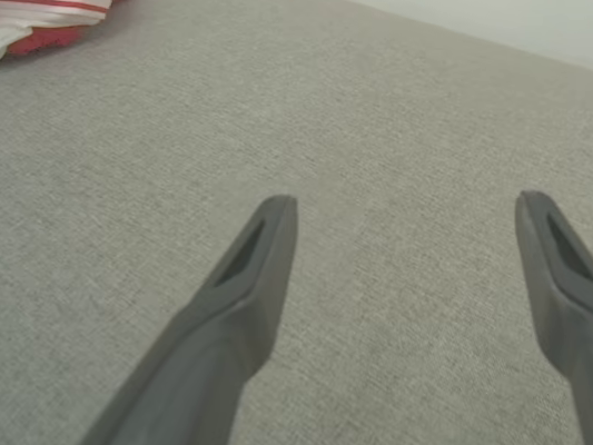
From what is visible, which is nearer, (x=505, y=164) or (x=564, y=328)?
(x=564, y=328)

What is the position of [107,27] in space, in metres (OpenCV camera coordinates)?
(-0.137, -0.146, 0.439)

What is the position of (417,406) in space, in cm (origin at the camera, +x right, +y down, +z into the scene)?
(4.1, 6.3, 18.4)

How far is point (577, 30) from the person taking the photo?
1.611 ft

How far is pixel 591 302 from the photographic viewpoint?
75mm

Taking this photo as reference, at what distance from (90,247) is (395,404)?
0.155 meters

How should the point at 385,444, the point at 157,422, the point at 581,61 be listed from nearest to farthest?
the point at 157,422, the point at 385,444, the point at 581,61

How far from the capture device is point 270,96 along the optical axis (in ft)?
1.108

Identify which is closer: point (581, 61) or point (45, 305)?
point (45, 305)

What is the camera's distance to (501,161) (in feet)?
0.870

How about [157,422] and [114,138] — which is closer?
[157,422]

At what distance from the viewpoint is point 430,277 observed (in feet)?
0.721

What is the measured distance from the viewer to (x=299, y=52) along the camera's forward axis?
0.379 meters

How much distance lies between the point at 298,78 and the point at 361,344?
0.201m

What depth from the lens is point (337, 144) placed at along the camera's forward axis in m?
0.293

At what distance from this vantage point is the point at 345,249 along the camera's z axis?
238mm

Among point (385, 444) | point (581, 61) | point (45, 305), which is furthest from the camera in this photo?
point (581, 61)

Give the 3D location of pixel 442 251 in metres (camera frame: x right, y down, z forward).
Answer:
(0.062, 0.013, 0.228)

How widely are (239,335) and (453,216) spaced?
17.5cm

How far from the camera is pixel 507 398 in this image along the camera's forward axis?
17.8 centimetres

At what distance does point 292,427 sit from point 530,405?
0.265 ft

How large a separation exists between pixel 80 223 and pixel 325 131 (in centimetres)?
12.5

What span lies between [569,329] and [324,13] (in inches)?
15.80
